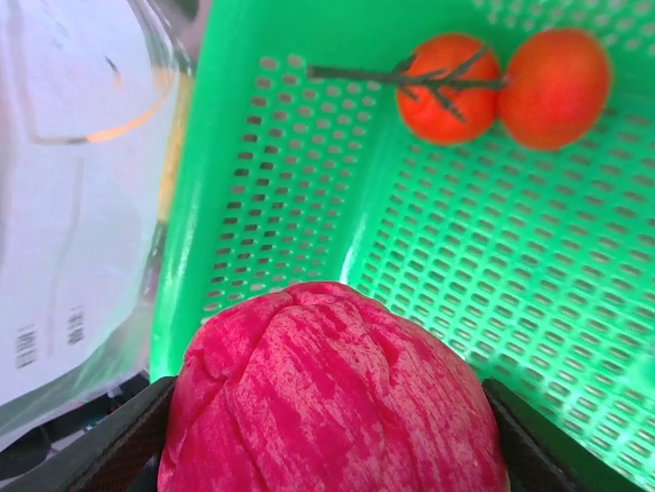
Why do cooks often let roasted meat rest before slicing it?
Resting helps the meat keep more of its juices when it is cut.
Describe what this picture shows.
A bright pinkish-red, wrinkled object is held close to the camera above a green perforated basket with small red tomatoes on a stem, next to some clear plastic packaging.
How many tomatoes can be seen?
There are two tomatoes in view.
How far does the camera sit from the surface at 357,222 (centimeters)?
As far as I can tell, the surface at 357,222 is 24.5 centimeters from the camera.
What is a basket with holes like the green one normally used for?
Holding or carrying things
